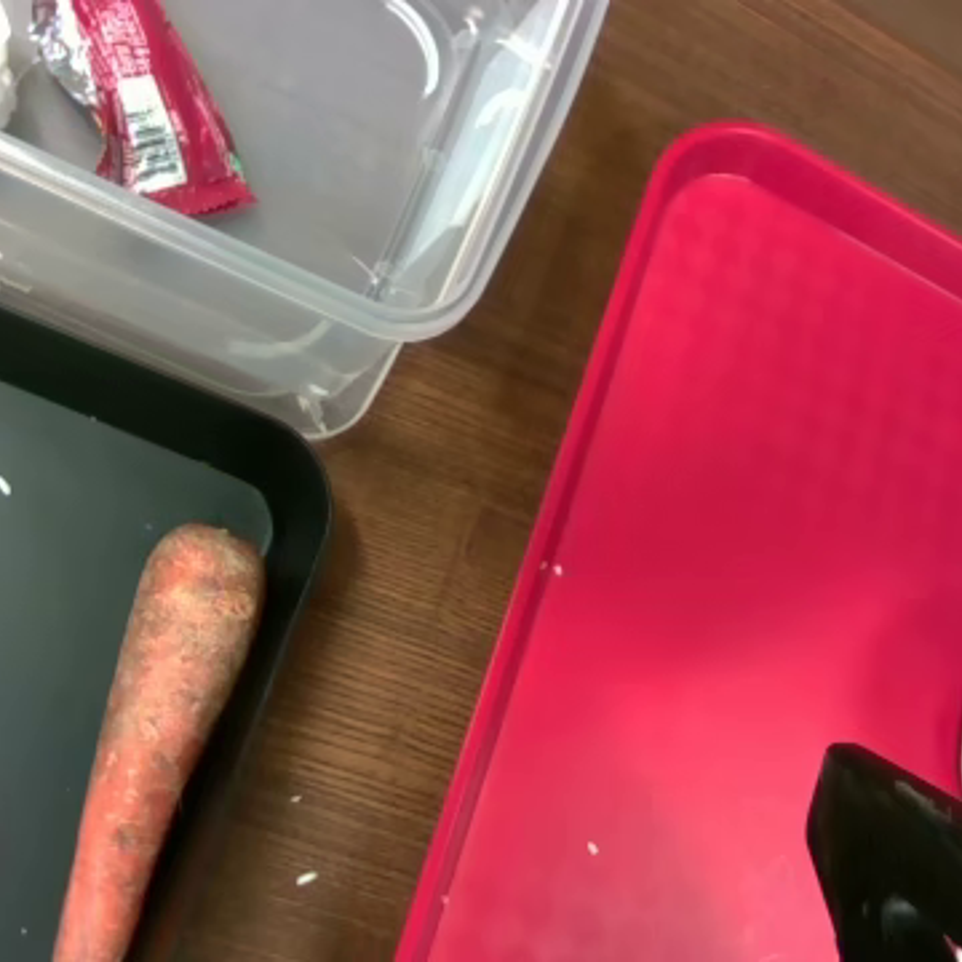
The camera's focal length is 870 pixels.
<question>If the red wrapper located at (142, 108) were slid sideways to the nearer side edge of the photo, which edge would it reach, right or left?</question>
<answer>left</answer>
<question>To drag the red wrapper located at (142, 108) toward the centre of the photo, which way should it be pulled, left or right?</question>
<answer>right</answer>
